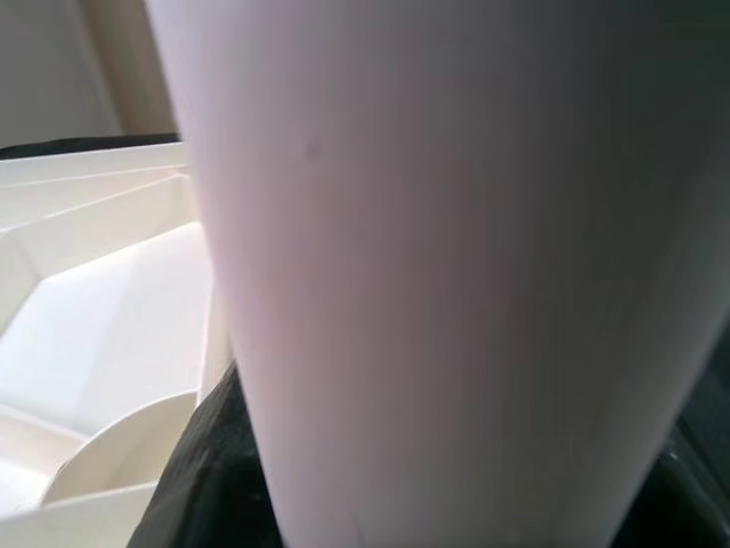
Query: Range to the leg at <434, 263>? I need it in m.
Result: 0.049 m.
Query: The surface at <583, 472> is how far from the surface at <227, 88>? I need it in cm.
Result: It's about 6.9 cm.
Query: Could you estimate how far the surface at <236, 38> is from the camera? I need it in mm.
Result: It's about 56 mm away.
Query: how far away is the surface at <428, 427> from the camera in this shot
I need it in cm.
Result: Maybe 5.7 cm.
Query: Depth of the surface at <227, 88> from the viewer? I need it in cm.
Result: Close to 5.9 cm.
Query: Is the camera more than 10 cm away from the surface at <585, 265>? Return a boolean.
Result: False
